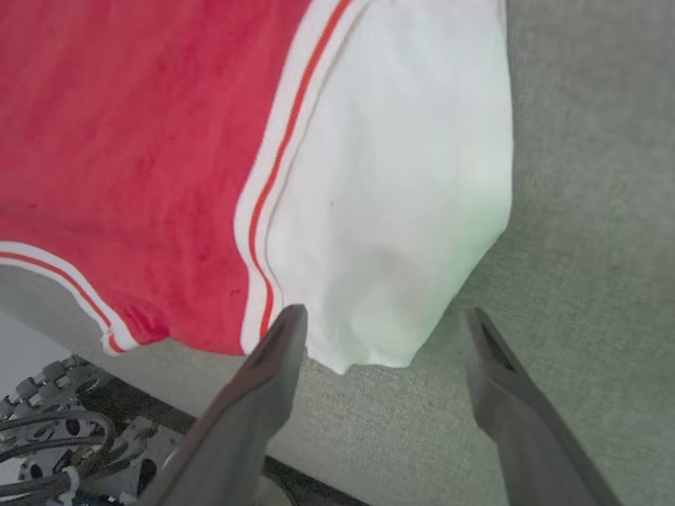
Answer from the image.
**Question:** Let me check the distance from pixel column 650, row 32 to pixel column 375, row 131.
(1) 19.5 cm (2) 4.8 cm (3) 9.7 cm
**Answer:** (3) 9.7 cm

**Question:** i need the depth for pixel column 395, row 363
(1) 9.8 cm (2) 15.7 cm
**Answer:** (2) 15.7 cm

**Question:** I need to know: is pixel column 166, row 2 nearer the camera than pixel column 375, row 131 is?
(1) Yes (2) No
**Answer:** (2) No

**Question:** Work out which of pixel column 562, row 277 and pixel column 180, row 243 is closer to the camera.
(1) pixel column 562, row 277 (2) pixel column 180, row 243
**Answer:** (1) pixel column 562, row 277

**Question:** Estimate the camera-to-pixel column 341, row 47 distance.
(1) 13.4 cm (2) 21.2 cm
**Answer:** (1) 13.4 cm

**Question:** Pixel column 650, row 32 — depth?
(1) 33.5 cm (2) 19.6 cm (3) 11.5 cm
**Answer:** (3) 11.5 cm

